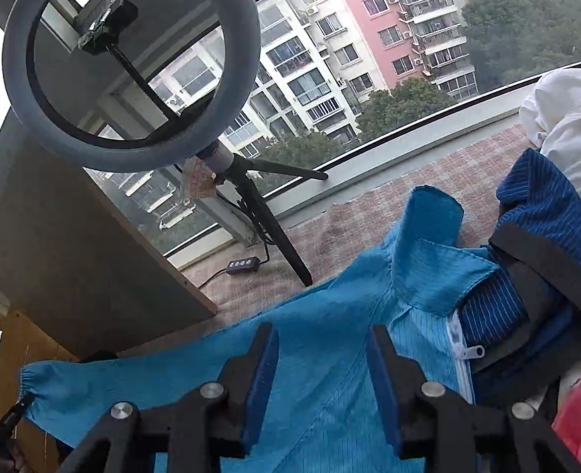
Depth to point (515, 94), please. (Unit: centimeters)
approximately 37.1 centimeters
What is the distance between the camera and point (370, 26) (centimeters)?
approximately 32.9 centimeters
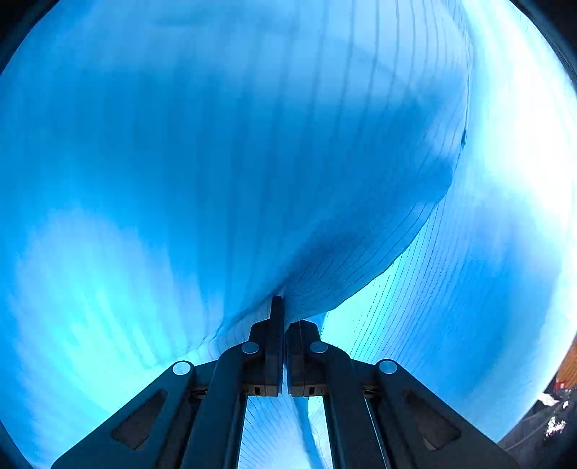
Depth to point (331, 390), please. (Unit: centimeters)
approximately 5.6 centimeters
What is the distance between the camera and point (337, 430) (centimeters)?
approximately 4.2 centimeters
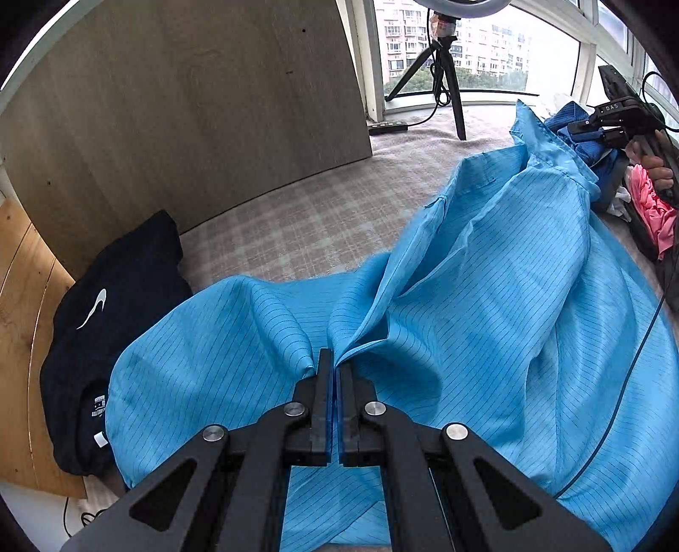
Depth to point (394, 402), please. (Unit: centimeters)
approximately 12.1 centimeters
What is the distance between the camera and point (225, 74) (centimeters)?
approximately 20.8 centimeters
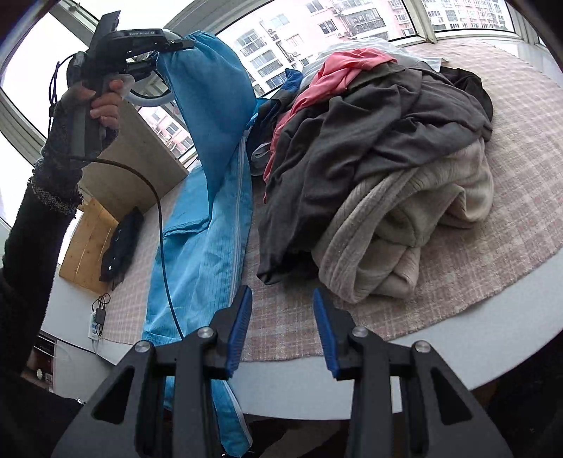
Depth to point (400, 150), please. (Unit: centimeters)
approximately 14.2 centimeters
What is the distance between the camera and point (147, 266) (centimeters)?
approximately 52.9 centimeters
